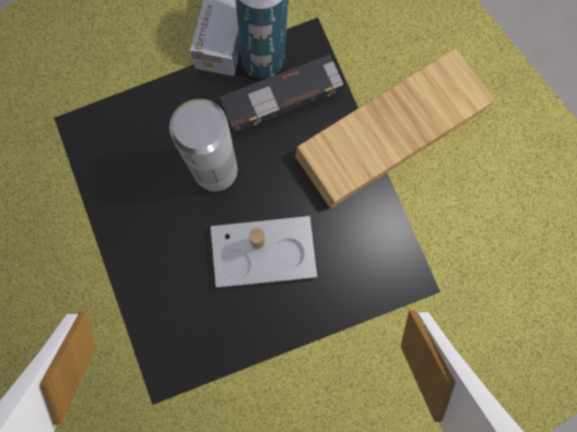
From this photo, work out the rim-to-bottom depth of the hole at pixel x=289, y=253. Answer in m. 0.008 m
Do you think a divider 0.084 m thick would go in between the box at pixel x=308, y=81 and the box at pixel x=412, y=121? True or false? false
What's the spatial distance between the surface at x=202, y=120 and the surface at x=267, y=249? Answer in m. 0.168 m
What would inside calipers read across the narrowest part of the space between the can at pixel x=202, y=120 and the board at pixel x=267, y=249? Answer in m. 0.043 m
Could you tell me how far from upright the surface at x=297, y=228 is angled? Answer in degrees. 90 deg
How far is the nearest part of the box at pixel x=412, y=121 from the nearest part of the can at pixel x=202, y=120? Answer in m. 0.071 m
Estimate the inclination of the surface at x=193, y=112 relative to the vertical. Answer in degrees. 90 deg
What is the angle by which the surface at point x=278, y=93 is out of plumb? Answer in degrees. 90 deg
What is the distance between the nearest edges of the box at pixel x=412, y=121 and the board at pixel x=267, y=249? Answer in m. 0.028 m
